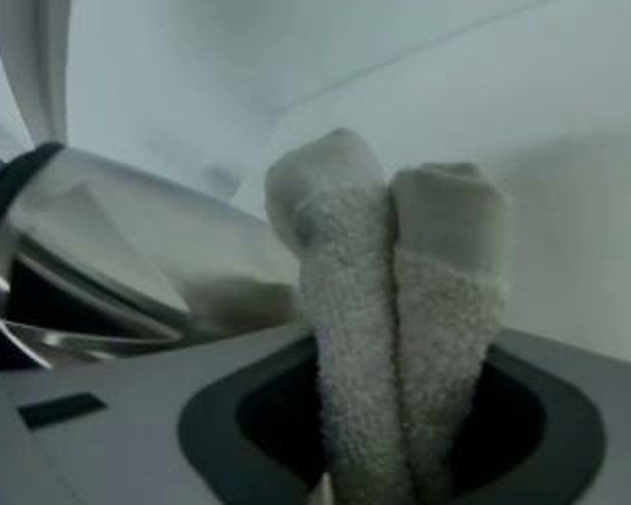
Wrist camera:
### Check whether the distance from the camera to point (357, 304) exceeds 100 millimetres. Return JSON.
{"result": false}

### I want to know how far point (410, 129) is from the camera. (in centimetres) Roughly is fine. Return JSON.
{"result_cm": 28}

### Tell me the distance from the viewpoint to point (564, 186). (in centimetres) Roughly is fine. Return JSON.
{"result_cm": 15}

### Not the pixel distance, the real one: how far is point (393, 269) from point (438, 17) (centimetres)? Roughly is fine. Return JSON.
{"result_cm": 38}

